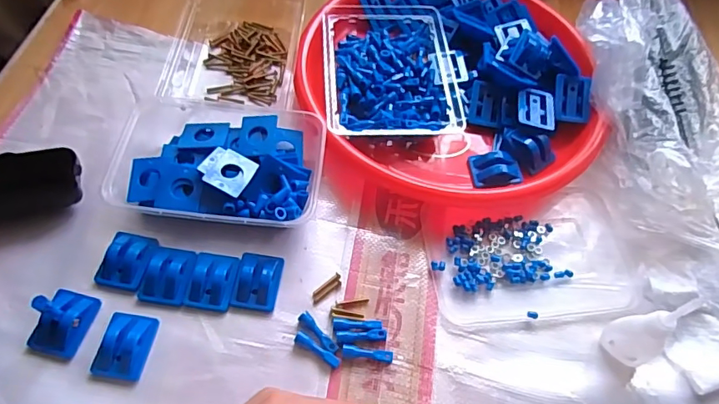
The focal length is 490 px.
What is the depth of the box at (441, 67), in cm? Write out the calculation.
Opposite edges: (324, 88), (459, 88)
Physical size ≈ 13.5 cm
Apparent size = 459 − 324 = 135 px
Distance = focal length × physical size ÷ apparent size = 490 × 13.5 ÷ 135 = 49.0 cm
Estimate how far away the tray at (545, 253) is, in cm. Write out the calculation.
Opposite edges: (434, 276), (626, 252)
Physical size ≈ 16.1 cm
Apparent size = √((626 − 434)² + (276 − 252)²) = 193 px
Distance = focal length × physical size ÷ apparent size = 490 × 16.1 ÷ 193 = 40.9 cm
